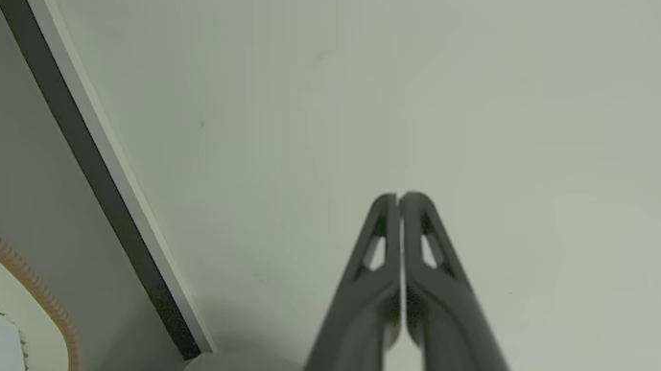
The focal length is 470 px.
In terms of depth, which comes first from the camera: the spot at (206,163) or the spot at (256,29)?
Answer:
spot at (256,29)
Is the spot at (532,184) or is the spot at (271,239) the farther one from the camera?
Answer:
spot at (271,239)
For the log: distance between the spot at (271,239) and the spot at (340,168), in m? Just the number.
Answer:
0.177
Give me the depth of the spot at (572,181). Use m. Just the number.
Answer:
0.609
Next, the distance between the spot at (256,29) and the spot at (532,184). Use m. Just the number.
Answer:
0.417
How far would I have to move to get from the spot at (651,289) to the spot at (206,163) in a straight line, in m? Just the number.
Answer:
0.711
